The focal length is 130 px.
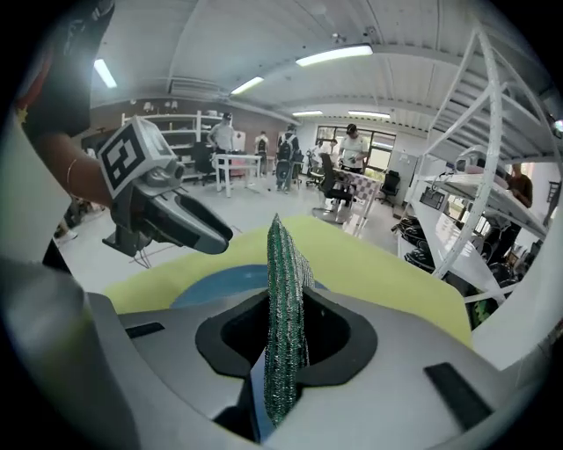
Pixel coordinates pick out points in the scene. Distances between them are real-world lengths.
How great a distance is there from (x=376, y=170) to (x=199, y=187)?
599.5 cm

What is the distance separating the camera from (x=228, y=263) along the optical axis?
0.825 feet

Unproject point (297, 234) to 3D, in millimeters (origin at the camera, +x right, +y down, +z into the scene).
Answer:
(30, 31, 380)

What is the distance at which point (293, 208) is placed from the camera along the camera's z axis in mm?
2447

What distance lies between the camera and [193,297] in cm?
14.8

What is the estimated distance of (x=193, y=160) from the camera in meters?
2.94

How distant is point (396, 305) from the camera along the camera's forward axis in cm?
19.2

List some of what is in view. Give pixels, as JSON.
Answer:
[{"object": "green mesh scrubber", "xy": [286, 289]}]

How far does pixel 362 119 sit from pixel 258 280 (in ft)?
20.55

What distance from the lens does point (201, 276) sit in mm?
211

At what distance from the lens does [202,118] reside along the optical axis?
107.35 inches

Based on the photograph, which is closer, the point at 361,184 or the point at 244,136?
the point at 361,184

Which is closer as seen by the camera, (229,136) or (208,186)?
(229,136)

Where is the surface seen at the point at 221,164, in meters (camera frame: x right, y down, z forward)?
(-1.303, -1.157, 2.331)

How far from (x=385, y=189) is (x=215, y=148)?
198.98 inches

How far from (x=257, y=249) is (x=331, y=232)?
0.772ft

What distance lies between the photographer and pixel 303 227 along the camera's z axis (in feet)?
1.37
